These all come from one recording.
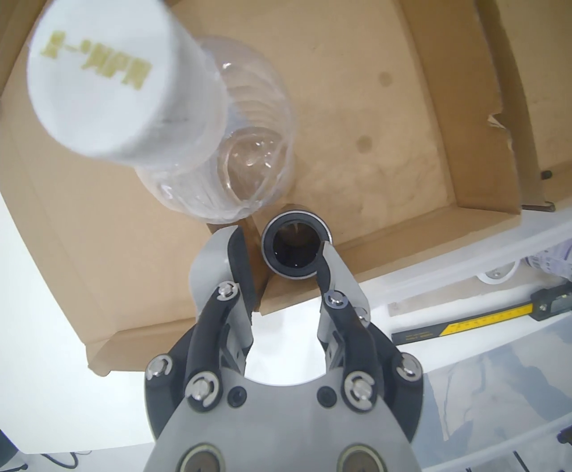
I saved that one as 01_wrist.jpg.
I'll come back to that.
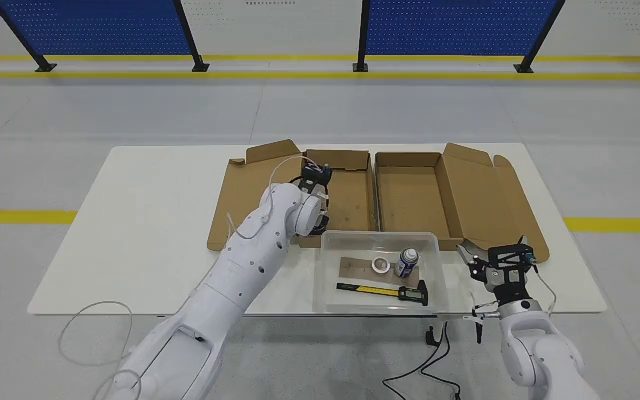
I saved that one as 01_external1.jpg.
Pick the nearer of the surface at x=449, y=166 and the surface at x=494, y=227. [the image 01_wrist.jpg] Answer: The surface at x=494, y=227.
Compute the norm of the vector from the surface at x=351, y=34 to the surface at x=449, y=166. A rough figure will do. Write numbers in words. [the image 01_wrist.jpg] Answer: Six inches.
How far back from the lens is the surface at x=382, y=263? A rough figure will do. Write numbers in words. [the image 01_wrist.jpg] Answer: Six inches.
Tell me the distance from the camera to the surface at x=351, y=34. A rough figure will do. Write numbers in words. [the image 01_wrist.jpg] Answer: Seven inches.
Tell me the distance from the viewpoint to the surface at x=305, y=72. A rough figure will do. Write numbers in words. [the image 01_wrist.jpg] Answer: Seven inches.
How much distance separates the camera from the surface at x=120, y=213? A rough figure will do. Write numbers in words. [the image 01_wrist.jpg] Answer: Seven inches.
